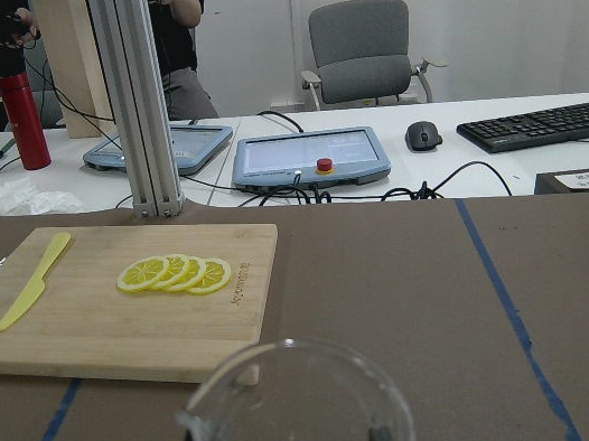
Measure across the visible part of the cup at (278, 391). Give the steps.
Actual size ≈ 16.5 cm
Edge pixels: (196, 391), (399, 391)
Size in pixels = 399 − 196 = 203 px
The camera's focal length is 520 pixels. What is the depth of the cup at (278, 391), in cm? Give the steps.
Depth = focal length × actual size / size in pixels = 520 × 16.5 / 203 = 42.3 cm
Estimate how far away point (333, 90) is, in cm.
224.3
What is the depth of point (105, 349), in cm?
47.4
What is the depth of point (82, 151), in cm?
129.0
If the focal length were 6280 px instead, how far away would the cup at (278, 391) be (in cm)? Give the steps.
Depth = focal length × actual size / size in pixels = 6280 × 16.5 / 203 = 510.4 cm
